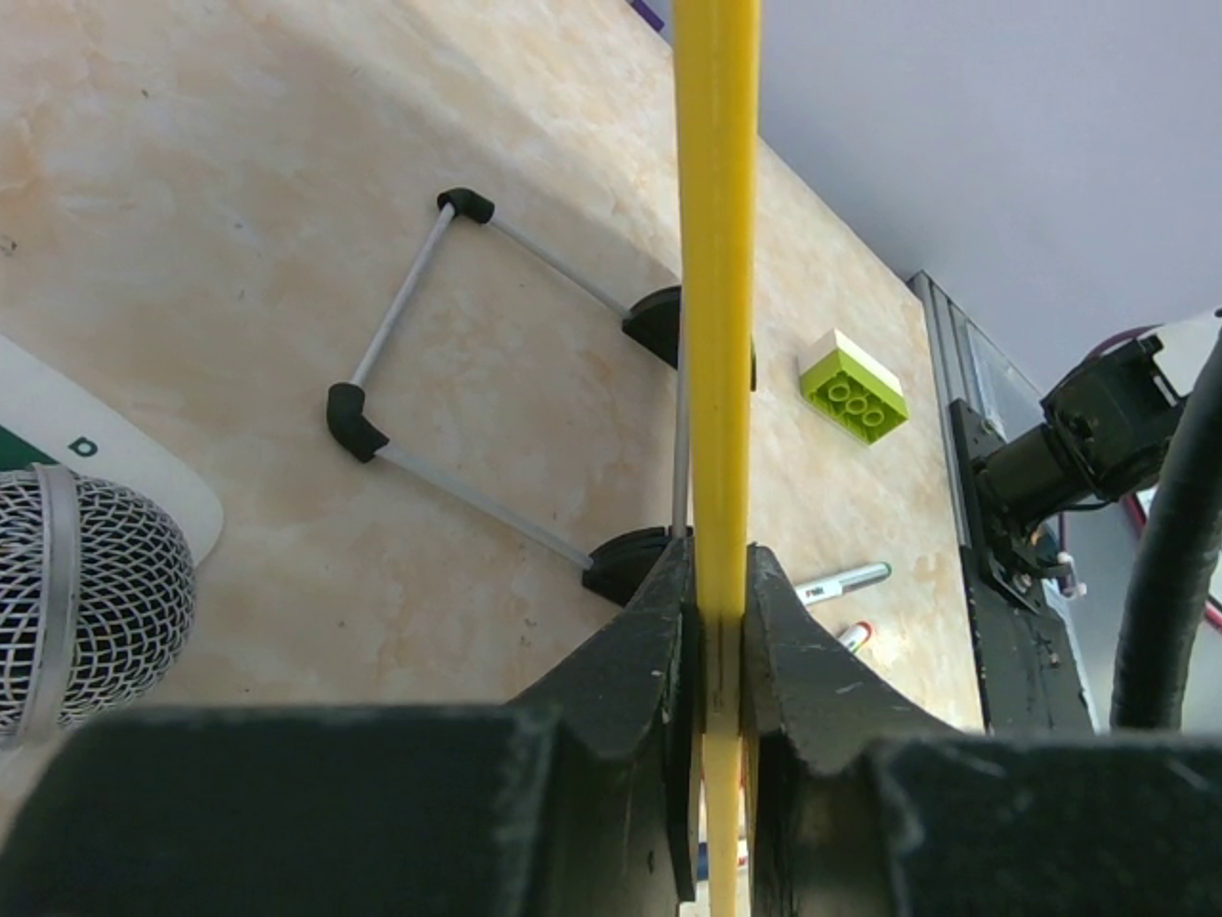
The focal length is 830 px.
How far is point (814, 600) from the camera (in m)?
0.378
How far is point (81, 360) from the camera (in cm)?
20.6
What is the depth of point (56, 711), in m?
0.137
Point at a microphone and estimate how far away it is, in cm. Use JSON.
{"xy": [44, 558], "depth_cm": 13.3}
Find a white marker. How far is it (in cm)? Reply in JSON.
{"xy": [825, 593], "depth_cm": 38.7}
